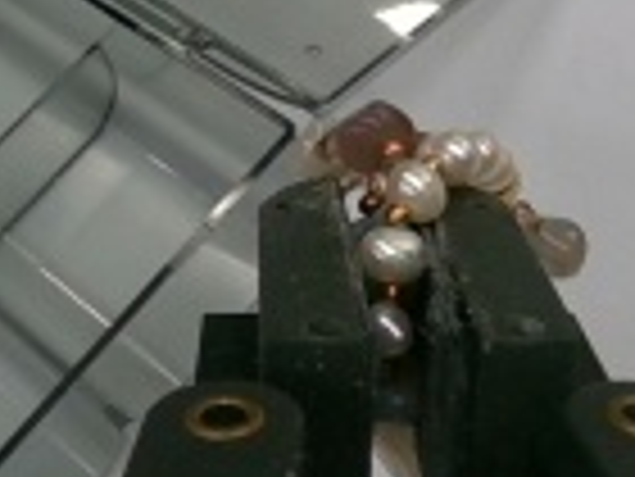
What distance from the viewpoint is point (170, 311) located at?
8.63 inches

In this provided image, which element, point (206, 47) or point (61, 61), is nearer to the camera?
point (206, 47)

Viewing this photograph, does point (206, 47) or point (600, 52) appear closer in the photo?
point (206, 47)

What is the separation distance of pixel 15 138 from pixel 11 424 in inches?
2.85

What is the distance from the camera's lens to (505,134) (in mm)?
229

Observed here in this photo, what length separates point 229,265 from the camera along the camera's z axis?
22.2cm

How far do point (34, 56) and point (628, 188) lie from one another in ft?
0.494

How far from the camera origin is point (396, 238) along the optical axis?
0.278ft

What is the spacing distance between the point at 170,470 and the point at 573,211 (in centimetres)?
17.2

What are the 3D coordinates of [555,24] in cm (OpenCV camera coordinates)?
(5.8, -5.2, 24.1)

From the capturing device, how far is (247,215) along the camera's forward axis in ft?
0.740

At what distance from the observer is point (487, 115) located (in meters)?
0.232

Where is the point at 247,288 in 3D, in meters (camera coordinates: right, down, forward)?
(-0.016, 0.011, 0.219)

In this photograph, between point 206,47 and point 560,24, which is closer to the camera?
point 206,47

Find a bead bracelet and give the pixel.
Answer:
(405, 202)

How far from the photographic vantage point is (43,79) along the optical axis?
0.819ft

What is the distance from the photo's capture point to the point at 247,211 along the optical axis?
0.226m

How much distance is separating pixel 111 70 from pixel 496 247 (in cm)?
18.7
